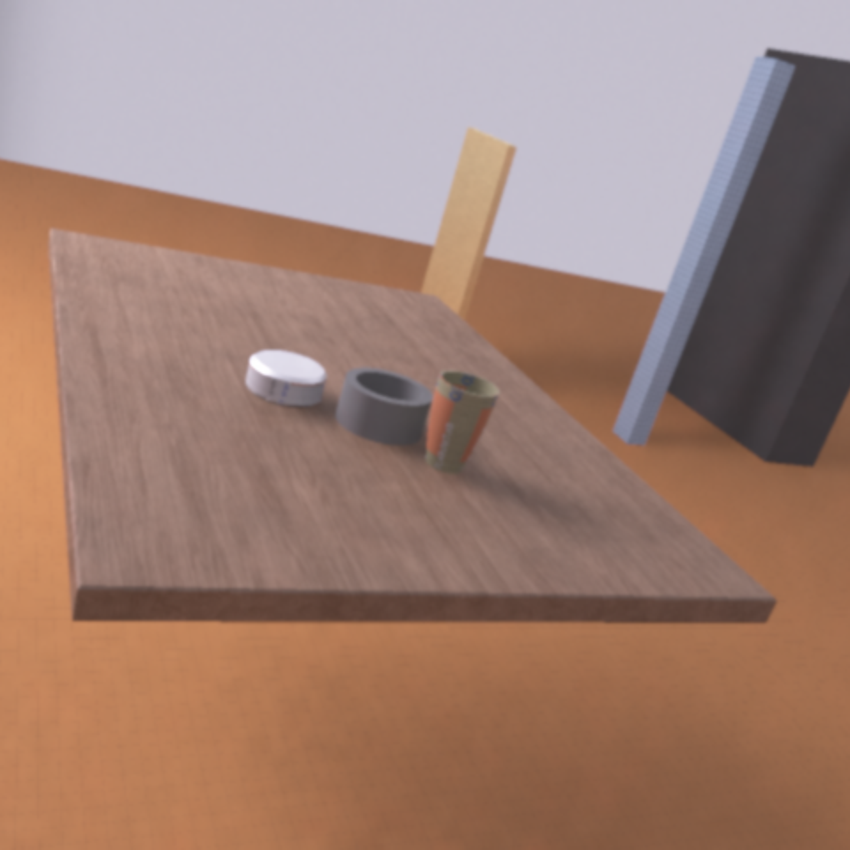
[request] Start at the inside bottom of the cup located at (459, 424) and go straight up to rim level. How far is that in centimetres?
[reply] 8.6 centimetres
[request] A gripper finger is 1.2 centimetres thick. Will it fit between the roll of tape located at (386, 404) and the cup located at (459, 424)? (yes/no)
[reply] yes
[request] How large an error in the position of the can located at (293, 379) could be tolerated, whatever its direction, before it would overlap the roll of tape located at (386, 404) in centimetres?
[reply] 2.2 centimetres
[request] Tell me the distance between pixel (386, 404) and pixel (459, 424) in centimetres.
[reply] 8.6 centimetres
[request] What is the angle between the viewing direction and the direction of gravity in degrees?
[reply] 69°
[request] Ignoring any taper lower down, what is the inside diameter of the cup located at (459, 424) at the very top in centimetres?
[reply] 5.9 centimetres
